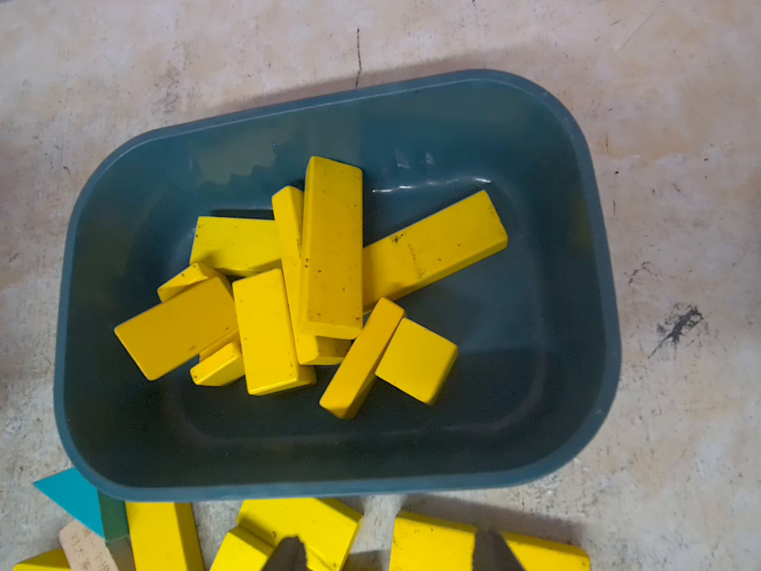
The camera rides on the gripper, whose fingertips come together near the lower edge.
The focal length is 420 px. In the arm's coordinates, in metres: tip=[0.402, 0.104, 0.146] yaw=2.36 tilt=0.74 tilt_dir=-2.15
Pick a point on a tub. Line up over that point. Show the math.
Tub: at (429, 474)
Where the gripper would land: (430, 501)
Error right in the picture ~ 0.005 m
Error up in the picture ~ 0.016 m
Picture right, in the arm's axes = (cos(yaw), sin(yaw)) = (cos(2.36), sin(2.36)) = (-0.710, 0.704)
Picture up, in the arm's axes = (-sin(yaw), cos(yaw)) = (-0.704, -0.710)
Move = error right * picture right + error up * picture up = 0.005 * (-0.710, 0.704) + 0.016 * (-0.704, -0.710) = (-0.015, -0.008) m
New position = tip + move = (0.402, 0.104) + (-0.015, -0.008) = (0.387, 0.096) m
Length of the move = sqrt((-0.015)**2 + (-0.008)**2) = 0.017 m
Lined up to begin with (within 0.02 m)? 0.017 < 0.02, so yes
